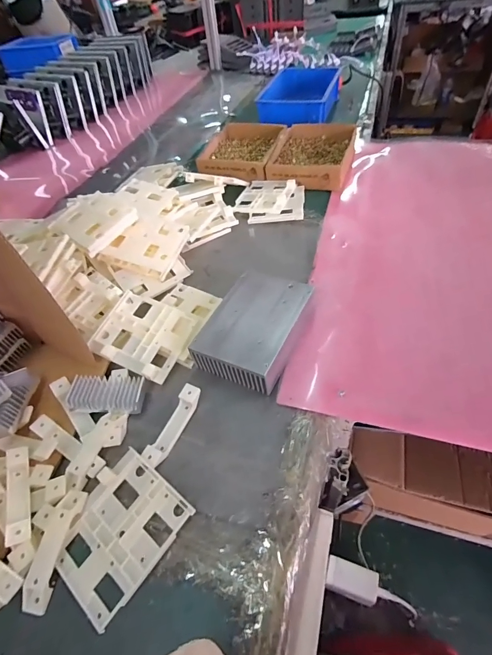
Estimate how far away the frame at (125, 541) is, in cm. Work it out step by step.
Edge pixels: (164, 478), (73, 596)
True span: about 15.9 cm
Span in pixels = sqrt((164 - 73)^2 + (596 - 478)^2) = 149 px
Focal length: about 350 px
Distance = focal length * true span / span in pixels = 350 * 15.9 / 149 = 37.3 cm
